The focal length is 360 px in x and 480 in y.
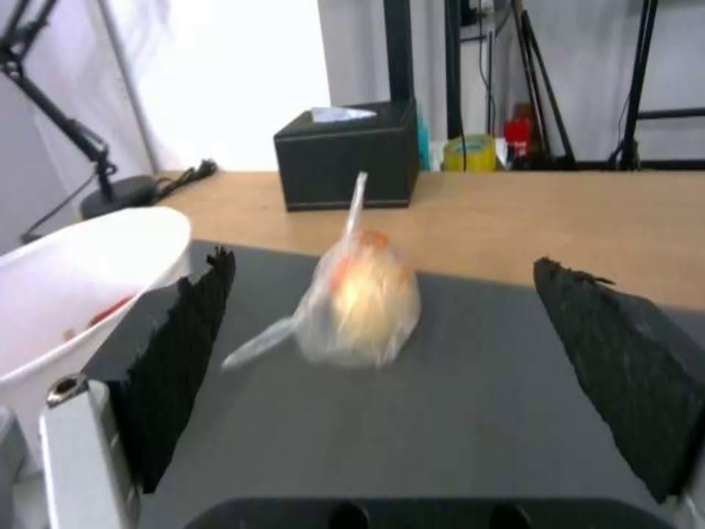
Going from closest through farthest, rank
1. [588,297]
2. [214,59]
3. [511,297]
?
[588,297], [511,297], [214,59]

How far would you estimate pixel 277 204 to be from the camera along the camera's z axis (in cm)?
62.4

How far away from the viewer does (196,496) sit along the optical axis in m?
0.262

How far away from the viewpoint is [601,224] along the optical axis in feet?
1.379

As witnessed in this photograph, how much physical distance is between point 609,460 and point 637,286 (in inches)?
6.62

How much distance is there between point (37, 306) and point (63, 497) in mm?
417

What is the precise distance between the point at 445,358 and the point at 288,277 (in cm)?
21.4

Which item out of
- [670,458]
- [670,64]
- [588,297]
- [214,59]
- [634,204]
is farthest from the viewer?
[670,64]

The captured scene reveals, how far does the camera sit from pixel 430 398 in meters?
0.288

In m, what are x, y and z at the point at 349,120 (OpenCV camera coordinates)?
(-0.003, -0.164, 0.539)

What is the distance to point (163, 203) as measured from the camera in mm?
720

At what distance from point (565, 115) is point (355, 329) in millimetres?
2779

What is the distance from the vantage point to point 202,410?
318mm

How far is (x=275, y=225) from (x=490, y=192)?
0.329 meters

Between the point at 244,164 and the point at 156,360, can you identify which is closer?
the point at 156,360

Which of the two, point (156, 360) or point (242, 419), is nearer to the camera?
point (156, 360)

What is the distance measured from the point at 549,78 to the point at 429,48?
5.709ft

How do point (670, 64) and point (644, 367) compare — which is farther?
point (670, 64)

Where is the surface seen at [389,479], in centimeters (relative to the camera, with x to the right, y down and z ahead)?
(2.6, 11.0, 24.7)

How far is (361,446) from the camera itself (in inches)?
10.57

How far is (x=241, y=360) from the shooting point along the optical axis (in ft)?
1.160

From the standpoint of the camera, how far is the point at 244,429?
29.7 centimetres

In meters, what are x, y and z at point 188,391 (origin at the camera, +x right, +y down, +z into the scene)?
(-0.044, 0.025, 0.096)
